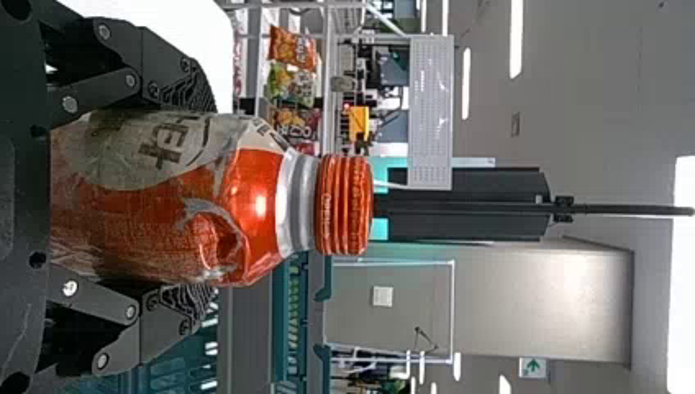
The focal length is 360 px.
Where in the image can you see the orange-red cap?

(x=343, y=204)

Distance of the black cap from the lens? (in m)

Black cap not found

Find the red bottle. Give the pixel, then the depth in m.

(x=238, y=192), 0.11 m

